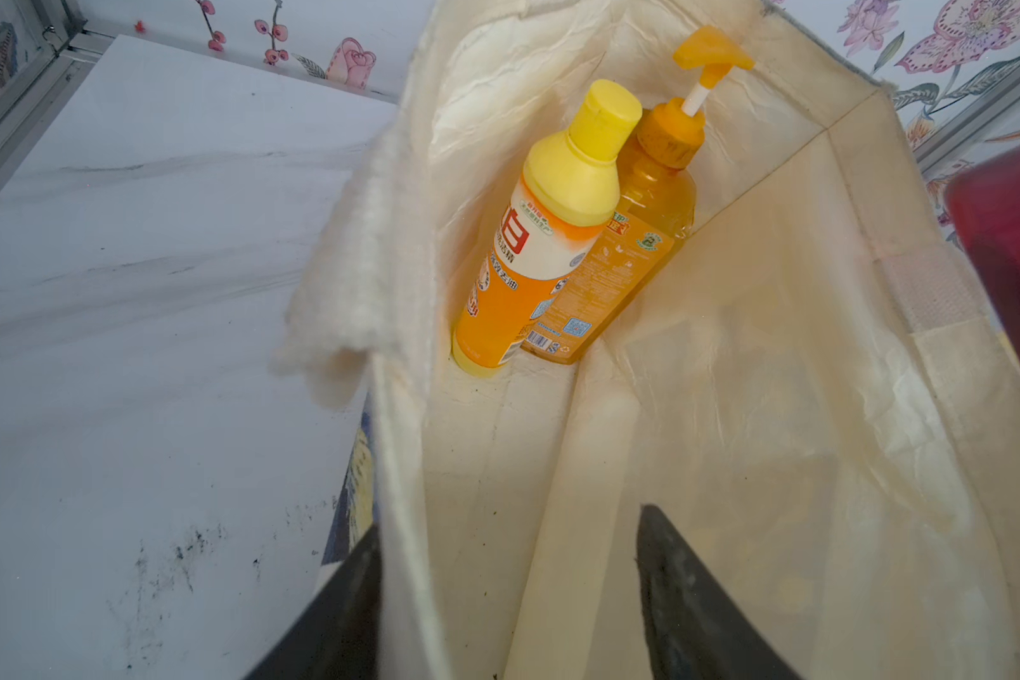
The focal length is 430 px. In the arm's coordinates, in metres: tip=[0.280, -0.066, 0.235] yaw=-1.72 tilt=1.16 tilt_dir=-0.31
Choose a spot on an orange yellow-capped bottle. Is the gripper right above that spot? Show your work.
Orange yellow-capped bottle: pixel (564, 198)
Where the gripper would land: (394, 605)
Offset right in the picture ≈ 0.030 m
Offset up in the picture ≈ 0.142 m
Picture right, in the arm's axes = (cos(yaw), sin(yaw)) = (cos(-1.72), sin(-1.72)) = (-0.149, -0.989)
Picture up, in the arm's axes = (-sin(yaw), cos(yaw)) = (0.989, -0.149)
Move = offset right × picture right + offset up × picture up = 0.030 × (-0.149, -0.989) + 0.142 × (0.989, -0.149) = (0.136, -0.051) m
Goal = tip + move = (0.280, -0.066) + (0.136, -0.051) = (0.416, -0.117) m
Length of the move = √(0.136² + (-0.051)²) = 0.145 m
Lined up (within 0.02 m)? 0.145 ≥ 0.02, so no
